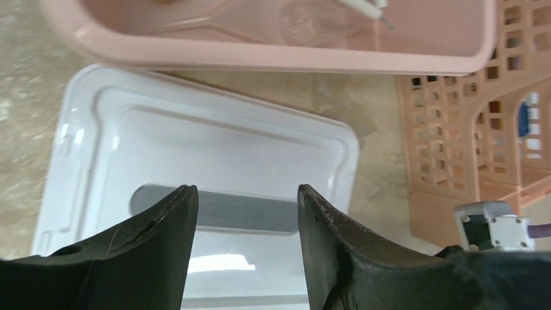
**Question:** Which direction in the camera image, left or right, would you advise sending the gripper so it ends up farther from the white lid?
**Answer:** Right

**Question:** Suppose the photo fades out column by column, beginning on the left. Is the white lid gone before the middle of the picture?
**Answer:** Yes

